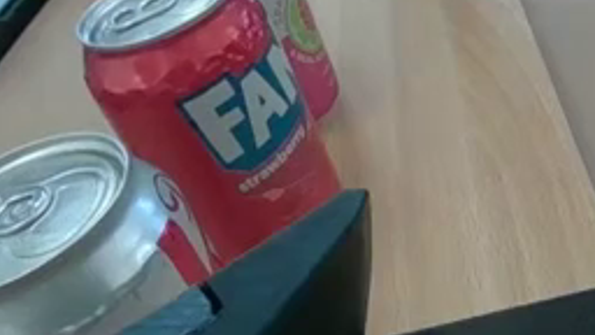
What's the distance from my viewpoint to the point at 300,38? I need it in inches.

Estimated at 14.8 inches.

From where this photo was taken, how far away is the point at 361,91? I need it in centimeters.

Estimated at 41.2 centimeters.

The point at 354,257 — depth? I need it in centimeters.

Somewhere near 9.5 centimeters.

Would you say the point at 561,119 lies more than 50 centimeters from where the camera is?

No.

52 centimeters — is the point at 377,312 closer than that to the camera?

Yes.

